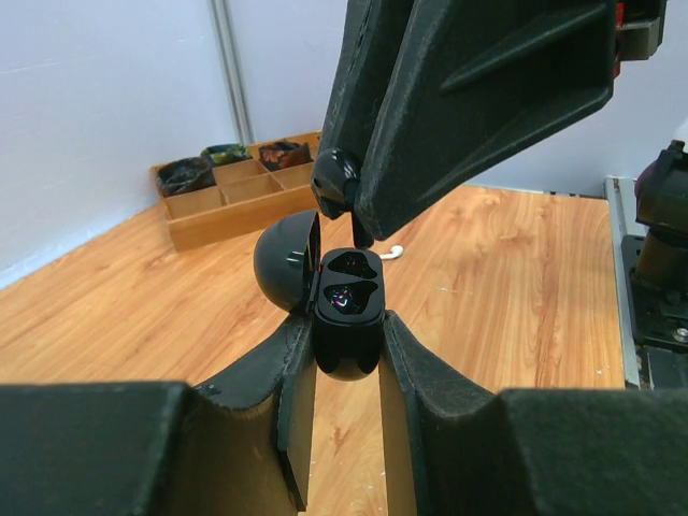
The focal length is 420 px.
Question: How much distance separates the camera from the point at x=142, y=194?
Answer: That's 74.7 cm.

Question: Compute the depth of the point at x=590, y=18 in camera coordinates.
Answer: Somewhere near 10.1 cm.

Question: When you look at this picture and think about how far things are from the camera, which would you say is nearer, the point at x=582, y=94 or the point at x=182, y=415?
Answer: The point at x=182, y=415, it seems.

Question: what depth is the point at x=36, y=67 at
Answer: The camera is 55.8 cm from the point at x=36, y=67.

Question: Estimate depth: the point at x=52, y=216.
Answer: Roughly 61.1 cm from the viewpoint.

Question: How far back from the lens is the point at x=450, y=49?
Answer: That's 9.2 cm.

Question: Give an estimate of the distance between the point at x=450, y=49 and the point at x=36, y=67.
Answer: The distance is about 67.9 cm.

